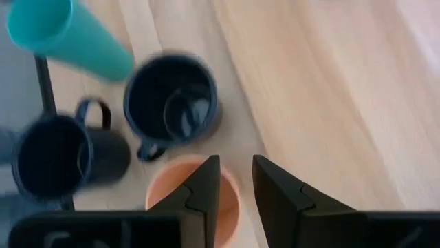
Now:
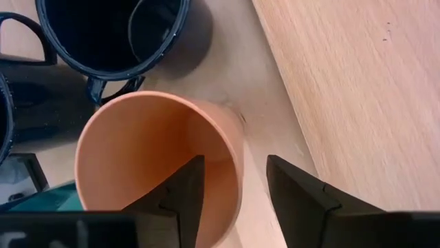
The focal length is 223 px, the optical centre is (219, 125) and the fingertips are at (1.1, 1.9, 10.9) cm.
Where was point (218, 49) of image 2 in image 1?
[225, 127]
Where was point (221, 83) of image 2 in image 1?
[226, 150]
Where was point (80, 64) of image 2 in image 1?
[142, 132]
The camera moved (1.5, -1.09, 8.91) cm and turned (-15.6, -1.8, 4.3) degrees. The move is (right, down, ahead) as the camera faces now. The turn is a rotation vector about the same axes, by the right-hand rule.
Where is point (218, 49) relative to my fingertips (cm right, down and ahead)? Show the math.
Match in image 1: (225, 127)
Lens distortion: small
With the camera's turn undone = (225, 127) rotated by (15.6, 1.8, -4.3) degrees = (230, 64)
Disparity in y = 64 - 49 = 15 px
Pixels from centre = 64 - 125 = -61 px
Depth = (focal length * move down - pixels from centre * move ahead) / disparity = (223 * (-1.09) - (-61) * 8.91) / 15 = (-243.07 - (-543.51)) / 15 = 300.44 / 15 = 20.0 cm
Right of the camera = (x - centre x) * depth / focal length = (218 - 219) * 20.0 / 223 = -0.1 cm
Down from the camera = (y - centre y) * depth / focal length = (49 - 125) * 20.0 / 223 = -6.8 cm
Offset = (right, down, depth) - fingertips = (-0.1, -6.8, 20.0) - (1.1, 1.9, 10.9) = (-1.2, -8.7, 9.1) cm
Is that point where the fingertips would close? no
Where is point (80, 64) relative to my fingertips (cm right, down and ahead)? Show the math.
Match in image 1: (142, 132)
Lens distortion: small
With the camera's turn undone = (142, 132) rotated by (15.6, 1.8, -4.3) degrees = (146, 76)
Disparity in x = 146 - 80 = 66 px
Pixels from centre = 146 - 219 = -73 px
Depth = (focal length * move right - pixels from centre * move ahead) / disparity = (223 * 1.5 - (-73) * 8.91) / 66 = (334.5 - (-650.43)) / 66 = 984.93 / 66 = 14.9 cm
Right of the camera = (x - centre x) * depth / focal length = (80 - 219) * 14.9 / 223 = -9.3 cm
Down from the camera = (y - centre y) * depth / focal length = (64 - 125) * 14.9 / 223 = -4.1 cm
Offset = (right, down, depth) - fingertips = (-9.3, -4.1, 14.9) - (1.1, 1.9, 10.9) = (-10.4, -6.0, 4.0) cm
Is that point where the fingertips would close? no
